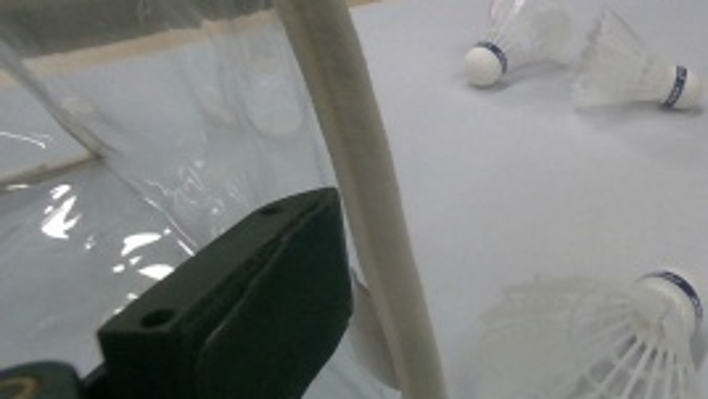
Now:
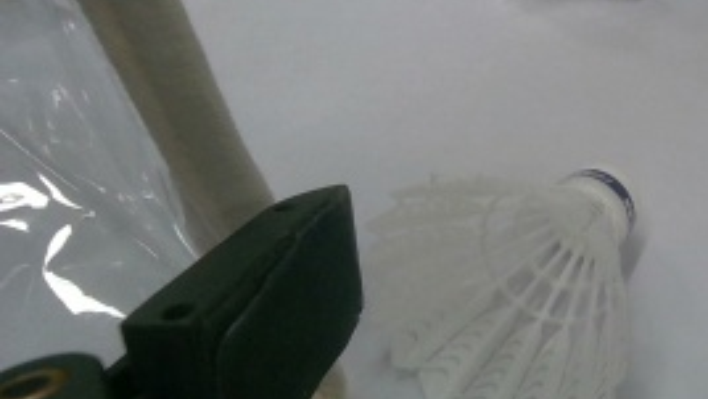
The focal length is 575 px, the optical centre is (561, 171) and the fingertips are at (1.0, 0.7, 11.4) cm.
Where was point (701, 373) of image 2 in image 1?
out of view
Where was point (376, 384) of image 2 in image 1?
out of view
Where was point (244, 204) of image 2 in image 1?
[405, 294]
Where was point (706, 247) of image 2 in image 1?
out of view
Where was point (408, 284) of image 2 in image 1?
[508, 369]
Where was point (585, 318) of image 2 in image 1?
out of view
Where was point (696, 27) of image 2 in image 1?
out of view
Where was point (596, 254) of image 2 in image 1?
[668, 346]
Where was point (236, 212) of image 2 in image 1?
[399, 300]
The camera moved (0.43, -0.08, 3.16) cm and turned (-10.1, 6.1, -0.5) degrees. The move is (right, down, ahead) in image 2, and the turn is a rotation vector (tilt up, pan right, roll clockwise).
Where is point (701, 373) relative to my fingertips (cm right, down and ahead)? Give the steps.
In image 1: out of view, so can't triangulate
Estimated depth ≈ 15.8 cm
Right of the camera = (x − centre x) × depth / focal length = (701 − 561) × 15.8 / 575 = 3.8 cm
Down from the camera = (y − centre y) × depth / focal length = (373 − 171) × 15.8 / 575 = 5.6 cm
Offset = (right, down, depth) − fingertips = (3.8, 5.6, 15.8) − (1.0, 0.7, 11.4) = (2.8, 4.9, 4.4) cm
Would the fingertips close on that exact spot? no
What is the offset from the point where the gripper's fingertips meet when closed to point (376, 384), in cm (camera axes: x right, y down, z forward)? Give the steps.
In image 1: out of view, so can't triangulate
Estimated depth ≈ 14.2 cm
Right of the camera = (x − centre x) × depth / focal length = (376 − 561) × 14.2 / 575 = -4.6 cm
Down from the camera = (y − centre y) × depth / focal length = (384 − 171) × 14.2 / 575 = 5.3 cm
Offset = (right, down, depth) − fingertips = (-4.6, 5.3, 14.2) − (1.0, 0.7, 11.4) = (-5.6, 4.6, 2.8) cm
Would the fingertips close on that exact spot? no
